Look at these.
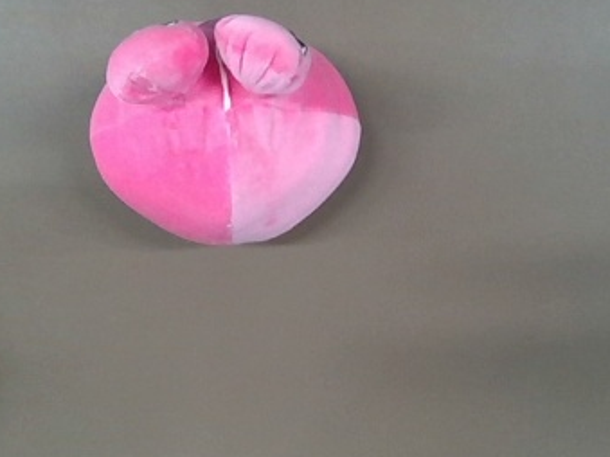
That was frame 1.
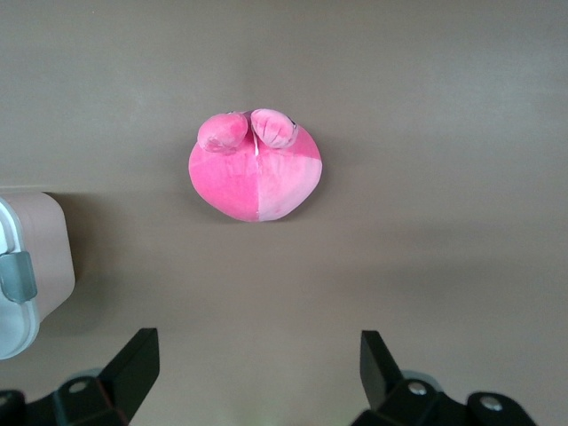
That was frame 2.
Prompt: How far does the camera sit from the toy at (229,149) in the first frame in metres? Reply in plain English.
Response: It's 0.419 meters away.

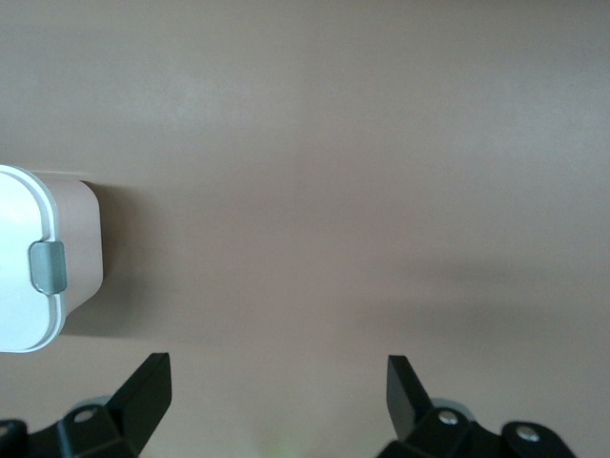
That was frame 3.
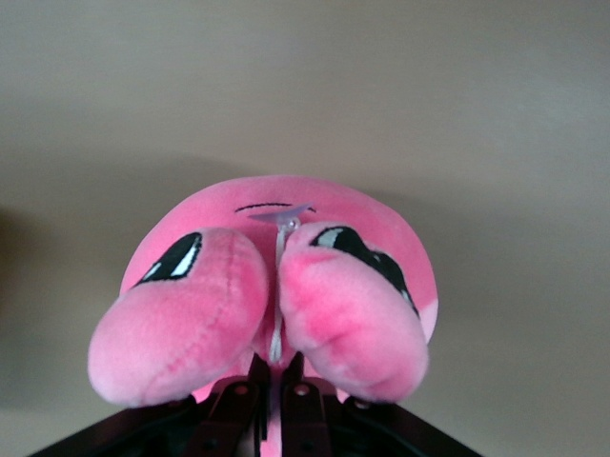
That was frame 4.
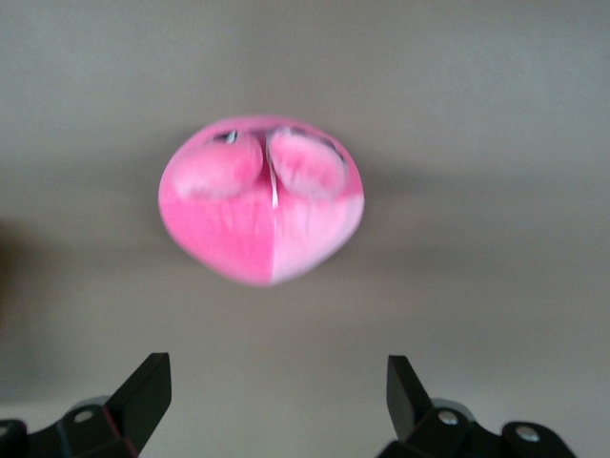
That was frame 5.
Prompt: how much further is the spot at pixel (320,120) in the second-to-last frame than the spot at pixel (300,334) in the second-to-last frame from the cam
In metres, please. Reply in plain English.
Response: 0.207 meters behind.

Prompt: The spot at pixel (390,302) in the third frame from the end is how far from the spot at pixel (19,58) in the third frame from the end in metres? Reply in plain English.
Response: My estimate is 0.676 meters.

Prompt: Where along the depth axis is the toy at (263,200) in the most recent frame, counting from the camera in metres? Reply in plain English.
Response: The depth is 0.259 meters.

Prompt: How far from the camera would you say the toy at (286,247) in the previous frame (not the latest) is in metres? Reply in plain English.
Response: 0.129 meters from the camera.

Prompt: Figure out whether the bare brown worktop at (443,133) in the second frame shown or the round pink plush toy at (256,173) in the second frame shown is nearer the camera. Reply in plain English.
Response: the round pink plush toy

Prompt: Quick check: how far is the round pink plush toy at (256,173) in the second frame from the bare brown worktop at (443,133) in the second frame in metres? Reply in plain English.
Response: Approximately 0.331 meters.

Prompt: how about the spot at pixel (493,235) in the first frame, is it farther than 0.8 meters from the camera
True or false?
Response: False

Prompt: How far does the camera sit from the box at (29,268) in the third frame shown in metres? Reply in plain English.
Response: Depth: 0.439 meters.

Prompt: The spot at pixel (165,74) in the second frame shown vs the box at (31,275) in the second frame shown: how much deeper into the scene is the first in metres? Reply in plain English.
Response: My estimate is 0.093 meters.

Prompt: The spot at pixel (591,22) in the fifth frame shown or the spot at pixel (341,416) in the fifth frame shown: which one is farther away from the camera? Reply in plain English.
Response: The spot at pixel (341,416) in the fifth frame shown is deeper.

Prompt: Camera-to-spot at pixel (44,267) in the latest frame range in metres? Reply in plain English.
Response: That's 0.417 meters.

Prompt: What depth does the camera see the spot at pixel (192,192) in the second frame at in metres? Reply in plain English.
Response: That's 0.570 meters.

